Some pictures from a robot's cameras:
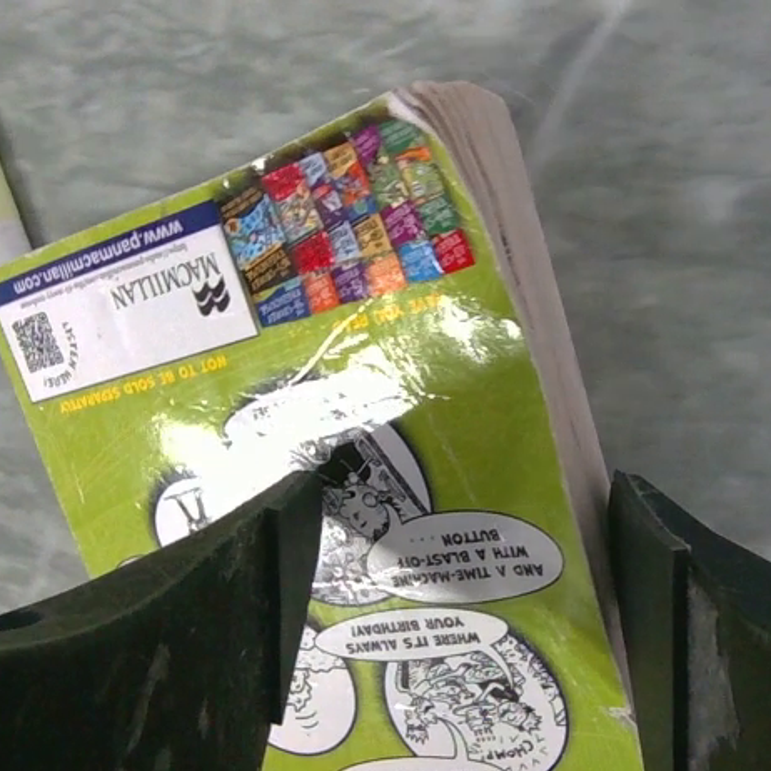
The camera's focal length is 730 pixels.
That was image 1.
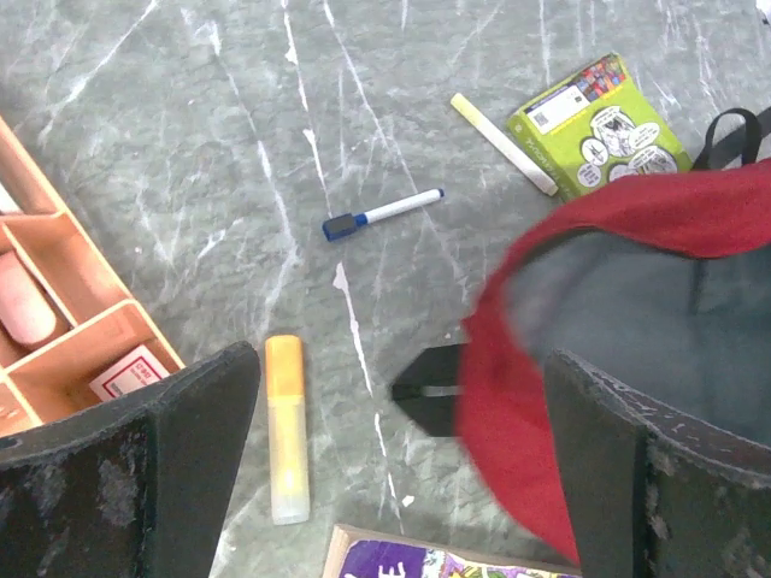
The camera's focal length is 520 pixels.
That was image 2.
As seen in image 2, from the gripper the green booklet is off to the right.
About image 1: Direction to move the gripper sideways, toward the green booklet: left.
